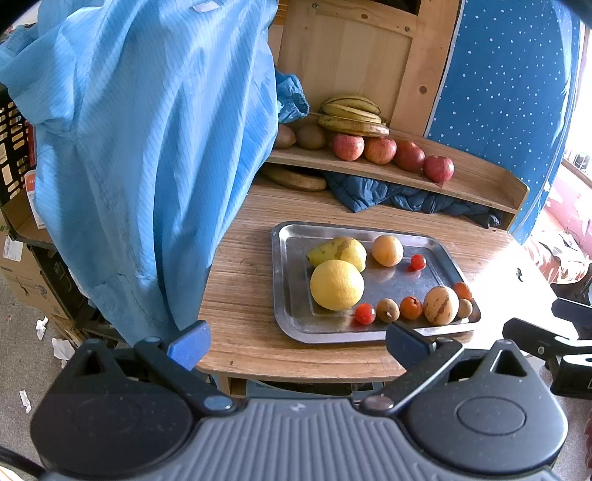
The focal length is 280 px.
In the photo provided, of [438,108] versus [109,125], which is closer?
[109,125]

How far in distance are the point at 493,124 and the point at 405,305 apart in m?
0.554

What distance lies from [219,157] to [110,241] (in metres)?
0.187

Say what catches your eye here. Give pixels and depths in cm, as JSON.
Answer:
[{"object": "lemon", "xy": [337, 284], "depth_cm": 29.0}, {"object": "metal tray", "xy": [281, 237], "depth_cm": 38.9}]

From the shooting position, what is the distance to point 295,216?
1.486 feet

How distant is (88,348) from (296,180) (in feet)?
1.565

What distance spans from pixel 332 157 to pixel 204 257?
320 mm

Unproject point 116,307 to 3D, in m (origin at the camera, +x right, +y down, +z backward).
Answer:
(-0.337, 0.094, -0.422)

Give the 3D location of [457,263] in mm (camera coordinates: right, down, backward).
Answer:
(283, 13, -431)

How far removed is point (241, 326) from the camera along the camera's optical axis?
28.0 centimetres

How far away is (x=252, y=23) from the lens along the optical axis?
0.251 metres

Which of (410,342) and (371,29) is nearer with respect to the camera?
(410,342)

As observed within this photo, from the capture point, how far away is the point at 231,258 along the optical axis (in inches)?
13.92

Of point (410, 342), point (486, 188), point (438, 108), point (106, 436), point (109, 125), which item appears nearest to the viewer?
point (106, 436)

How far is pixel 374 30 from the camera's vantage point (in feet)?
1.295

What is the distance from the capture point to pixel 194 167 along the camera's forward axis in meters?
0.308

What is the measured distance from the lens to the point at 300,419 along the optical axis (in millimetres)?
53

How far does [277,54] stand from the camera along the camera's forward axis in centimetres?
44.4
